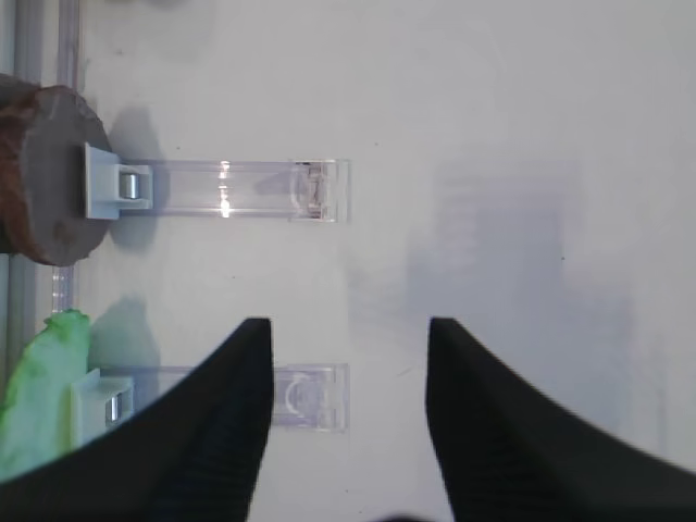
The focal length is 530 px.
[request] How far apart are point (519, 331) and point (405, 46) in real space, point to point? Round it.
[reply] 19 cm
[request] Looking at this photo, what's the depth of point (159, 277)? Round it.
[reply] 32 cm
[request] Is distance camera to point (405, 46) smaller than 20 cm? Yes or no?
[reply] no
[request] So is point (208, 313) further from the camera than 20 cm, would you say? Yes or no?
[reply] yes
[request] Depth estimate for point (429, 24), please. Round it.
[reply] 32 cm
